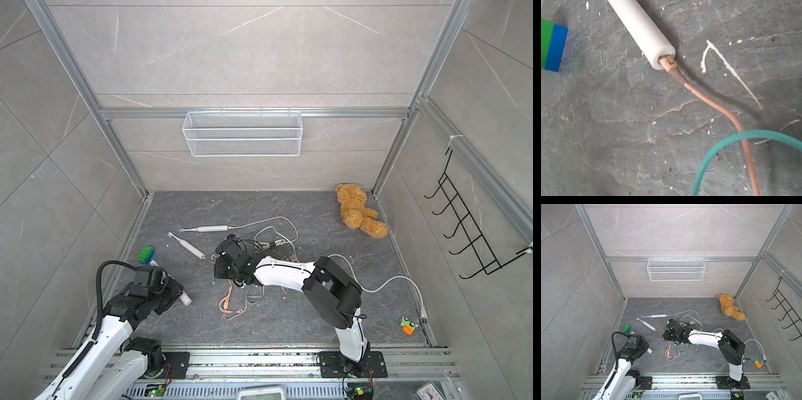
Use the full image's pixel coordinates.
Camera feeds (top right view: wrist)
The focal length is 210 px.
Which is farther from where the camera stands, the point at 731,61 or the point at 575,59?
the point at 575,59

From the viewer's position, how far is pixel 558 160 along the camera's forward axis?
312mm

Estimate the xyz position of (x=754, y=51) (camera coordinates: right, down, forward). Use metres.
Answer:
(0.061, -0.031, 0.154)

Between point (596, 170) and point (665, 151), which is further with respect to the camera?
point (596, 170)

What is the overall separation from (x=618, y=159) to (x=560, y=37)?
7.83 inches

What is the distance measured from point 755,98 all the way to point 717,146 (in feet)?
0.14

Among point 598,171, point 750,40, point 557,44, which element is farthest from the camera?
point 557,44

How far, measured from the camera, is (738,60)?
0.16 meters

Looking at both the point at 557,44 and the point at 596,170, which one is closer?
the point at 596,170

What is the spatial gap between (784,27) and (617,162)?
19.8 cm

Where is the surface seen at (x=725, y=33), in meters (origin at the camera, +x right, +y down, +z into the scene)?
(0.043, -0.047, 0.170)

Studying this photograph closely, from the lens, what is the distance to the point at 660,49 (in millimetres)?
182

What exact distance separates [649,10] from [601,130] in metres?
0.14

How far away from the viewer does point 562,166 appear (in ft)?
1.00

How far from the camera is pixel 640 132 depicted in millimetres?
217

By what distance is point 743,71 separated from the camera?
0.16 metres

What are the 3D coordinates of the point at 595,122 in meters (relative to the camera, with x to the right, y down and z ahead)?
(-0.092, 0.030, 0.265)

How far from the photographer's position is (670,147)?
192 millimetres

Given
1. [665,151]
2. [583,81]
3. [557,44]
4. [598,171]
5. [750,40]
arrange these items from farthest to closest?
[557,44], [583,81], [598,171], [665,151], [750,40]

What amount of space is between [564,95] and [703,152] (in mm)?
238

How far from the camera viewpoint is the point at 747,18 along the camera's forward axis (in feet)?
0.53

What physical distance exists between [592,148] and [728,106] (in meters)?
0.18

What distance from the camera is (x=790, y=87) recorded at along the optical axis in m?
0.14
